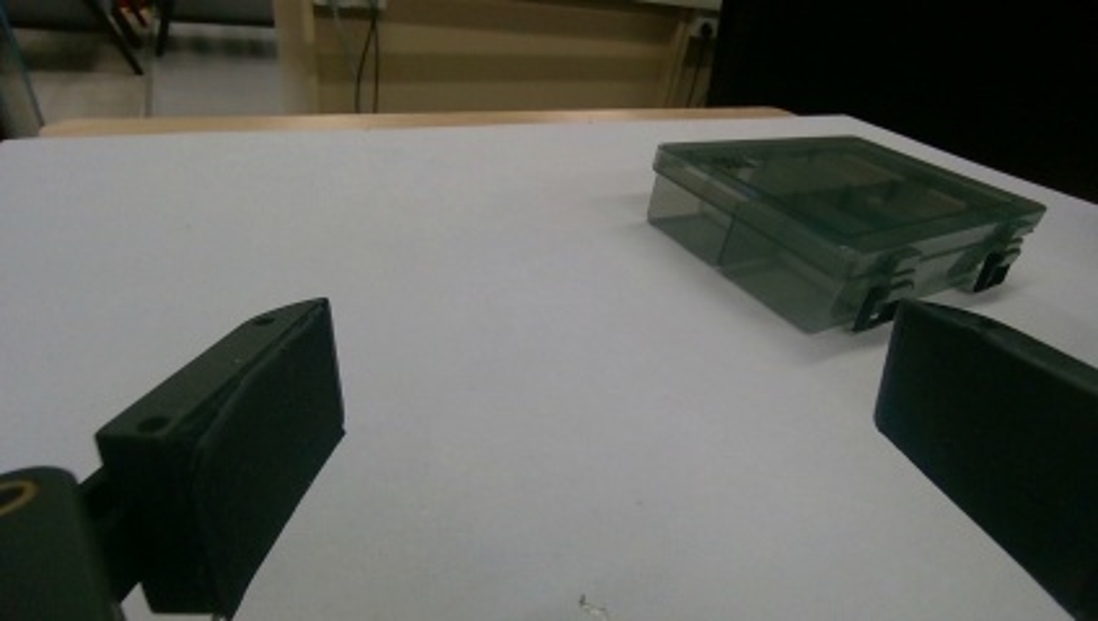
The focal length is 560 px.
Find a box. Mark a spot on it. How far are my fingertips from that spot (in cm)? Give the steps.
Where the fingertips would meet: at (596, 348), depth ~ 11.4 cm
Box: at (840, 226), depth ~ 26.2 cm
Ahead = object depth - fingertip depth = 26.2 - 11.4 = 14.8 cm
Right of the fingertips ~ 12.7 cm
Down from the fingertips ~ -4.7 cm
Distance = sqrt(ahead**2 + right**2 + down**2) = sqrt(14.8**2 + 12.7**2 + (-4.7)**2) = 20.1 cm
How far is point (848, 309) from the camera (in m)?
0.26
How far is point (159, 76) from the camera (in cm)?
261.1
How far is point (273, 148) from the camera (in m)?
0.35
